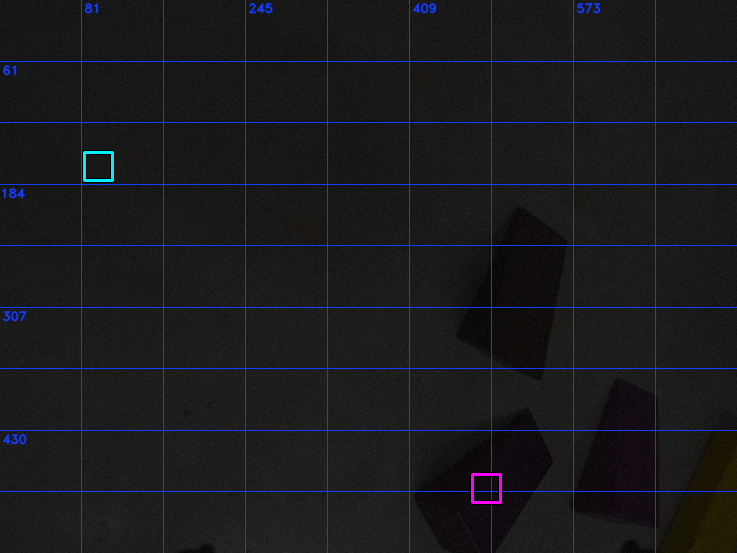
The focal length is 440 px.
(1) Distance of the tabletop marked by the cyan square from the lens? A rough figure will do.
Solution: 14 centimeters.
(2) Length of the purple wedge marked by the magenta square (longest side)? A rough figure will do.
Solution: 6 centimeters.
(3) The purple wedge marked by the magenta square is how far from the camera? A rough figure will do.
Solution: 18 centimeters.
